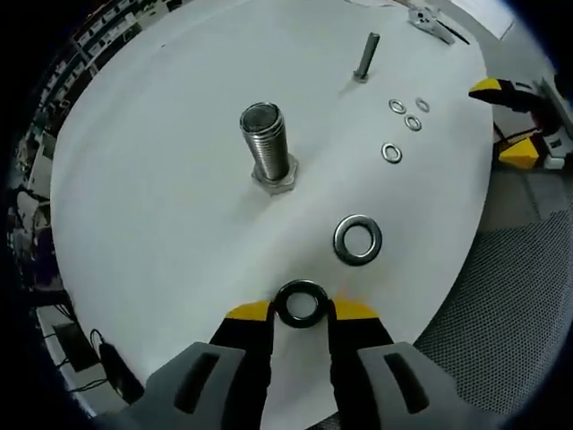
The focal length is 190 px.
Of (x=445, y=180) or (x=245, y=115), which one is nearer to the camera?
(x=245, y=115)

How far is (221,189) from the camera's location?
0.136 m

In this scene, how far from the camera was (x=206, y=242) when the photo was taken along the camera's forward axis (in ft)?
0.428

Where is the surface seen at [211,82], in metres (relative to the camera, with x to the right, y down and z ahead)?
(-0.096, -0.150, 0.154)

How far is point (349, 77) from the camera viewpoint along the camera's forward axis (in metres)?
0.154

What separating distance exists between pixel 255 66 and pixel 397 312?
0.905ft

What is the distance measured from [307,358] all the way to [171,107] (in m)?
0.279

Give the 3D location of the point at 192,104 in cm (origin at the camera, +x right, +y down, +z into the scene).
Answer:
(-11.0, -11.9, 15.0)

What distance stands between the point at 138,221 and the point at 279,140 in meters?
0.157

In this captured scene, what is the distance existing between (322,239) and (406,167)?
0.095 m

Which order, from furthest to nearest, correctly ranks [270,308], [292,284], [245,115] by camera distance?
[292,284], [270,308], [245,115]

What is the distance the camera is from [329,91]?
0.493ft

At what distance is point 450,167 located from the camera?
0.461ft

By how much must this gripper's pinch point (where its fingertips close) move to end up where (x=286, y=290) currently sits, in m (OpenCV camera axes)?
(-0.005, 0.000, 0.000)

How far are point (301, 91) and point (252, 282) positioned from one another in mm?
170

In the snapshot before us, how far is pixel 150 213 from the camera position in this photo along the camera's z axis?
0.438 ft

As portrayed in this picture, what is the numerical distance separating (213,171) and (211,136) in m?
0.035

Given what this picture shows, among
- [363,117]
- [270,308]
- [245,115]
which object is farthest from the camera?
[363,117]

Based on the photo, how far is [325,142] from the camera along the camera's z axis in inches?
5.58

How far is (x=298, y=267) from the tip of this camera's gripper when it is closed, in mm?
17

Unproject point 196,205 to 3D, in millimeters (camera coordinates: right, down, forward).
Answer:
(-80, -10, 134)

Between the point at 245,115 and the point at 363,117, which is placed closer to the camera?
the point at 245,115

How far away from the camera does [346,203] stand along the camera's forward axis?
135 mm

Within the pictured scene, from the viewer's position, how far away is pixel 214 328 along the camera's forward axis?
0.121m

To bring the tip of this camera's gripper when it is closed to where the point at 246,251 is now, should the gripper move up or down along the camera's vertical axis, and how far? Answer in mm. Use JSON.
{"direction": "up", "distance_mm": 27}

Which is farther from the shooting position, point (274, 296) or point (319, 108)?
point (319, 108)

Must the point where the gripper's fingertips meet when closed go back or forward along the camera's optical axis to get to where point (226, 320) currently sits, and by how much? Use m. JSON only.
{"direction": "back", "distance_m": 0.043}
